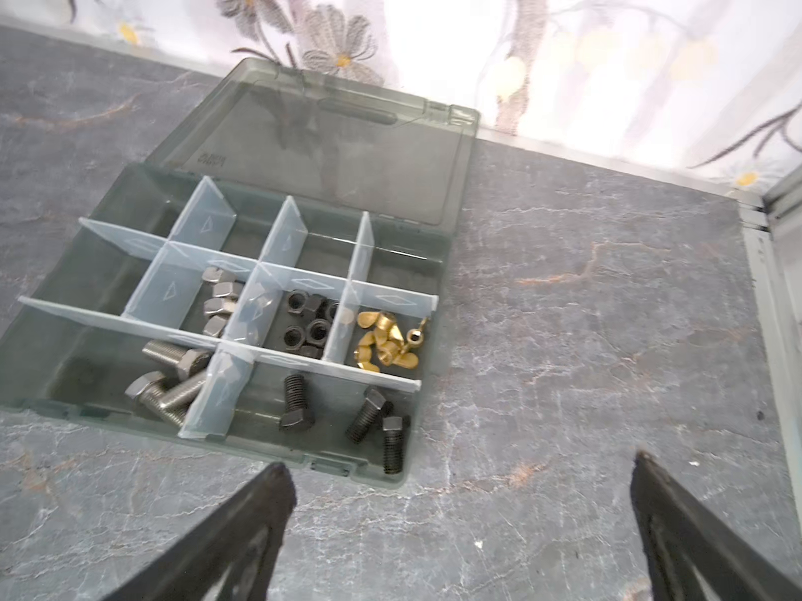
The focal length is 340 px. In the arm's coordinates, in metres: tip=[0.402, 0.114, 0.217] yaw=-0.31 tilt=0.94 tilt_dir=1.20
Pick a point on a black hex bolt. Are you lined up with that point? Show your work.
Black hex bolt: at (378, 407)
Spot straight below the gripper: (436, 480)
Gap right in the image ≈ -0.049 m
Gap up in the image ≈ 0.048 m
Image right, in the arm's axes = (cos(yaw), sin(yaw)) = (cos(-0.31), sin(-0.31)) = (0.952, -0.305)
Image up, in the arm's axes = (-sin(yaw), cos(yaw)) = (0.305, 0.952)
Move = gap right * image right + gap up * image up = -0.049 * (0.952, -0.305) + 0.048 * (0.305, 0.952) = (-0.032, 0.061) m
New position = tip + move = (0.402, 0.114) + (-0.032, 0.061) = (0.370, 0.175) m
Distance to move = sqrt((-0.032)^2 + 0.061^2) = 0.069 m
Lined up (within 0.02 m)? 0.069 >= 0.02, so no
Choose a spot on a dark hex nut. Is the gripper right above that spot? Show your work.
Dark hex nut: at (294, 297)
Spot straight below the gripper: (436, 480)
Gap right in the image ≈ -0.136 m
Gap up in the image ≈ 0.138 m
Image right, in the arm's axes = (cos(yaw), sin(yaw)) = (cos(-0.31), sin(-0.31)) = (0.952, -0.305)
Image up, in the arm's axes = (-sin(yaw), cos(yaw)) = (0.305, 0.952)
Move = gap right * image right + gap up * image up = -0.136 * (0.952, -0.305) + 0.138 * (0.305, 0.952) = (-0.087, 0.173) m
New position = tip + move = (0.402, 0.114) + (-0.087, 0.173) = (0.315, 0.287) m
Distance to move = sqrt((-0.087)^2 + 0.173^2) = 0.194 m
Lined up (within 0.02 m)? 0.194 >= 0.02, so no
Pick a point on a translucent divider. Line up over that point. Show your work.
Translucent divider: at (207, 218)
Spot straight below the gripper: (436, 480)
Gap right in the image ≈ -0.217 m
Gap up in the image ≈ 0.197 m
Image right, in the arm's axes = (cos(yaw), sin(yaw)) = (cos(-0.31), sin(-0.31)) = (0.952, -0.305)
Image up, in the arm's axes = (-sin(yaw), cos(yaw)) = (0.305, 0.952)
Move = gap right * image right + gap up * image up = -0.217 * (0.952, -0.305) + 0.197 * (0.305, 0.952) = (-0.146, 0.254) m
New position = tip + move = (0.402, 0.114) + (-0.146, 0.254) = (0.256, 0.368) m
Distance to move = sqrt((-0.146)^2 + 0.254^2) = 0.293 m
Lined up to begin with (within 0.02 m)? 0.293 >= 0.02, so no
